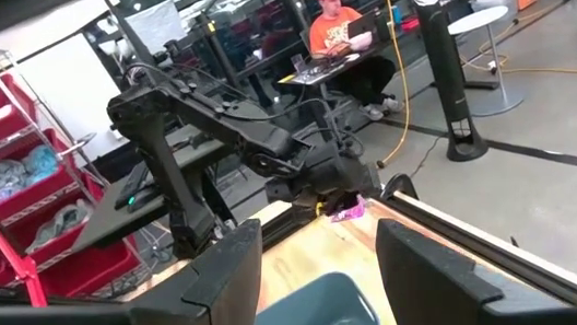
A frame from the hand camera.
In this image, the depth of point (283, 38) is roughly 3.74 m.
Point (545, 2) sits 4.20 m from the camera.
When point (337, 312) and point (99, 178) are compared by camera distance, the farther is point (99, 178).
